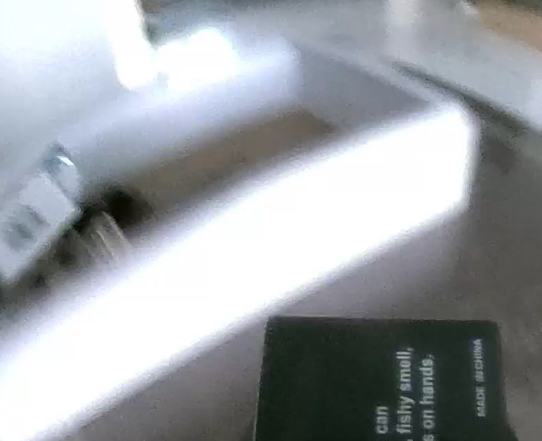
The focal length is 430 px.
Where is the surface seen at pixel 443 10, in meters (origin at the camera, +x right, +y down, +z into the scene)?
(1.133, -1.609, 2.694)

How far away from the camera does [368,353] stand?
11.0 centimetres

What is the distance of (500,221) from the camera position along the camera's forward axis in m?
0.227

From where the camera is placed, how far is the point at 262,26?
105.80 inches

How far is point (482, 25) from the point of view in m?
2.437

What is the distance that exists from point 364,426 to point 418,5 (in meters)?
3.404

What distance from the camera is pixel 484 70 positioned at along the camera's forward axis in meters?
1.814

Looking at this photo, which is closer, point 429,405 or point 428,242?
point 429,405

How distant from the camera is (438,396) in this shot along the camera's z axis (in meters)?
0.098

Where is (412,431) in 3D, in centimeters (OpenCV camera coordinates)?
(3.5, 5.3, 9.3)

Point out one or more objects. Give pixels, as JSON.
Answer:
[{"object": "cream box", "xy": [29, 217]}]

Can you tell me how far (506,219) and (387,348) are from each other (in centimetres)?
16.5

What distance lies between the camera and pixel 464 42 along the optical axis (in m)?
2.155

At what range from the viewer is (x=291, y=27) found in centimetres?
258.2

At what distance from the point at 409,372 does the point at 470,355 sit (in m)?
0.018

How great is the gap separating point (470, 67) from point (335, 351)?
214.5cm
